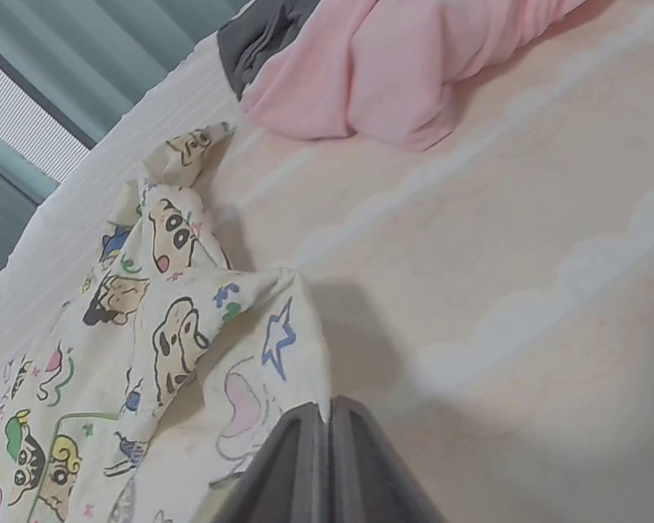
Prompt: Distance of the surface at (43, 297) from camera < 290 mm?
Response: No

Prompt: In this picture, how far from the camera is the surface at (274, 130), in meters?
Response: Roughly 0.237 m

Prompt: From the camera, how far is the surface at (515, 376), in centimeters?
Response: Roughly 9.7 cm

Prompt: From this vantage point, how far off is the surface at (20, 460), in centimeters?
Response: Roughly 18.2 cm

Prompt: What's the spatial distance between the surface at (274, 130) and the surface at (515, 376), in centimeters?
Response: Roughly 20.3 cm

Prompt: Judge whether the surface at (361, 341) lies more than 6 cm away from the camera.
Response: Yes

